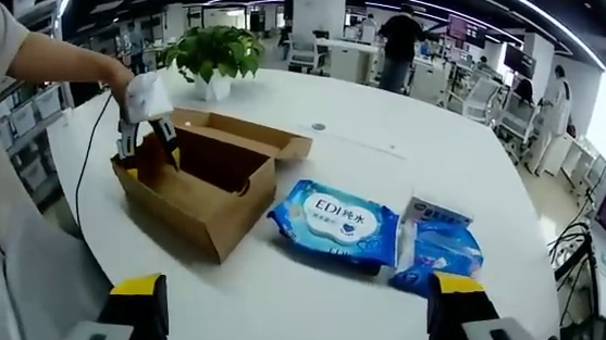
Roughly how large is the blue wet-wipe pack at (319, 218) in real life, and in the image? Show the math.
Physical size ≈ 17.2 cm
Edges: (278, 204), (395, 244)
Size in the image = √((395 - 278)² + (244 - 204)²) = 124 px
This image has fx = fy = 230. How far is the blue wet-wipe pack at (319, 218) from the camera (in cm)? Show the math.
Depth = focal length × physical size / size in the image = 230 × 17.2 / 124 = 31.9 cm
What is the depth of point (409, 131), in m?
0.650
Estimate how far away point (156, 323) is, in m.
0.063
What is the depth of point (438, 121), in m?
0.758
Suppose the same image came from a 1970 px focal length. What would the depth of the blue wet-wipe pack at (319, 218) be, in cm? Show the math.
Depth = focal length × physical size / size in the image = 1970 × 17.2 / 124 = 273.3 cm
